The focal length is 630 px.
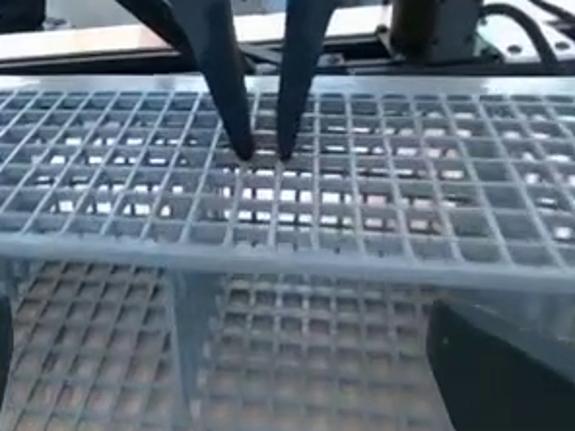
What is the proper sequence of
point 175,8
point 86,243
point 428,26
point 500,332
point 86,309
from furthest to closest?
point 428,26
point 86,309
point 175,8
point 86,243
point 500,332

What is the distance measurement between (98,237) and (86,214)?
0.01m

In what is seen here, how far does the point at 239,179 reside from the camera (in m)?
0.18

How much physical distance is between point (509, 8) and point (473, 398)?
1.227ft

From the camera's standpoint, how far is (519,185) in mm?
179

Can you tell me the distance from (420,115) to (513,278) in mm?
84

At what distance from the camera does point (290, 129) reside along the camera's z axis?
0.19 metres

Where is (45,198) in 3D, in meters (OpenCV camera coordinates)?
(-0.065, -0.004, 0.162)

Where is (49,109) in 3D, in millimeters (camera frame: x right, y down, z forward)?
(-87, -39, 220)

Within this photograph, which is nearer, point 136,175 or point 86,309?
point 136,175

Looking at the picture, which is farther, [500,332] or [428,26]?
[428,26]

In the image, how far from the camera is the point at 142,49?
463 millimetres

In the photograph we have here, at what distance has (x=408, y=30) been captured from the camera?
1.382 ft

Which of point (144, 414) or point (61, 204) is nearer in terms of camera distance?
point (61, 204)

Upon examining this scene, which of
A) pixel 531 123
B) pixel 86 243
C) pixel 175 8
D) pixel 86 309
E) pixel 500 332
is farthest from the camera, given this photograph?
pixel 86 309

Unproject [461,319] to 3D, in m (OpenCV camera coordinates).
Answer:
(0.026, 0.016, 0.103)

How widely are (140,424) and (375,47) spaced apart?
33.0 centimetres

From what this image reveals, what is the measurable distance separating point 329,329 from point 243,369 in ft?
0.13

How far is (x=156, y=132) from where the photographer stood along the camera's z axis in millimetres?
200

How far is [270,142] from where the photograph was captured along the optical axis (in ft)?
0.64

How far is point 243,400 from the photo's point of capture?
0.23 metres

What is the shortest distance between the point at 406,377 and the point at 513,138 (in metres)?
0.09

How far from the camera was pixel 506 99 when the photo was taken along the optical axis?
0.735 ft
